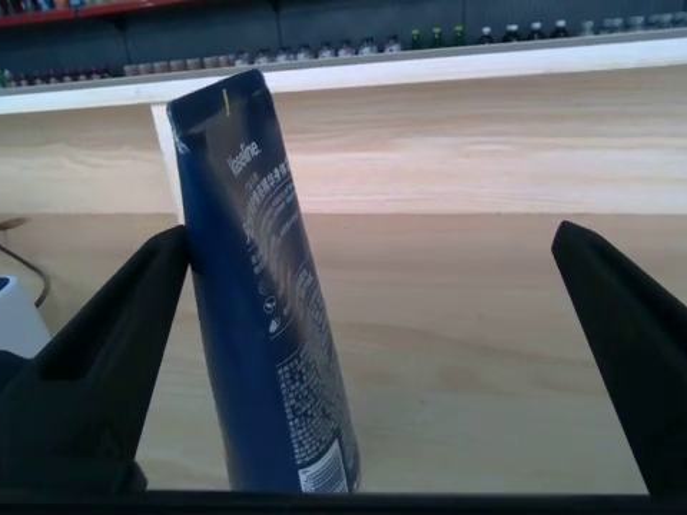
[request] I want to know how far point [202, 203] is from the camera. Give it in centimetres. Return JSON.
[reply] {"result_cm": 11.0}
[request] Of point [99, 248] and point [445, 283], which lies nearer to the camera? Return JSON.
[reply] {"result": "point [445, 283]"}
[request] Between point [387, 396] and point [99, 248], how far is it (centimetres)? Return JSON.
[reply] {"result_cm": 38.0}
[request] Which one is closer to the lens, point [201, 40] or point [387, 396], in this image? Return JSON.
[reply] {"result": "point [387, 396]"}
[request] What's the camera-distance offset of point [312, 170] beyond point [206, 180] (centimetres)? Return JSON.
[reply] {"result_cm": 38.3}
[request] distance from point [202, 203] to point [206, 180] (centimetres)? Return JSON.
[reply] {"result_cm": 0.6}
